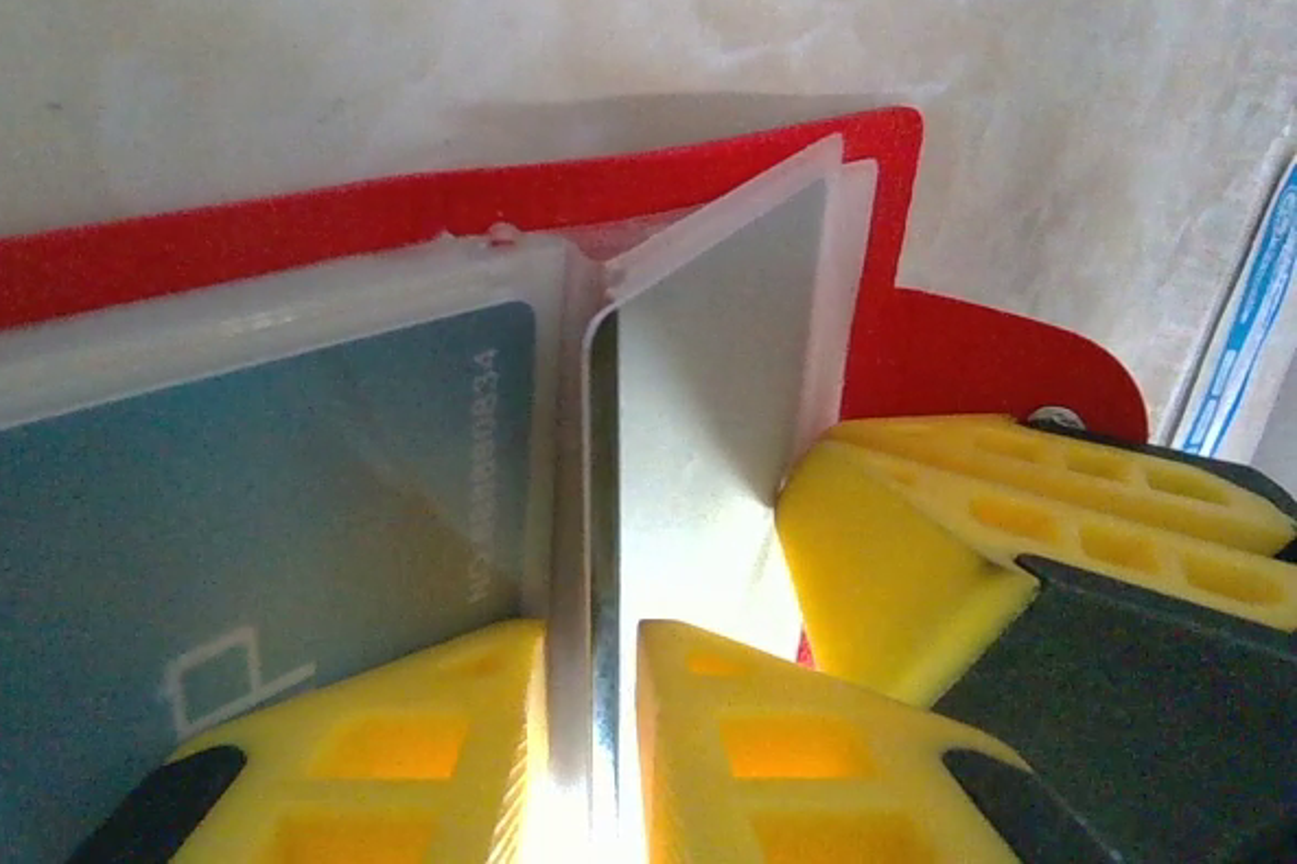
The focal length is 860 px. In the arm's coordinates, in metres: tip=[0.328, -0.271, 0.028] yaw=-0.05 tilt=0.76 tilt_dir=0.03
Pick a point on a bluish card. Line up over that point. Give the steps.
Bluish card: pixel (132, 569)
Where the gripper would land: (580, 652)
Offset right in the picture ≈ -0.041 m
Offset up in the picture ≈ 0.031 m
Picture right, in the arm's axes = (cos(yaw), sin(yaw)) = (cos(-0.05), sin(-0.05)) = (0.999, -0.050)
Picture up, in the arm's axes = (-sin(yaw), cos(yaw)) = (0.050, 0.999)
Move = offset right * picture right + offset up * picture up = -0.041 * (0.999, -0.050) + 0.031 * (0.050, 0.999) = (-0.039, 0.033) m
Goal = tip + move = (0.328, -0.271) + (-0.039, 0.033) = (0.289, -0.238) m
Length of the move = sqrt((-0.039)^2 + 0.033^2) = 0.051 m
Already lined up (within 0.02 m)? 0.051 >= 0.02, so no
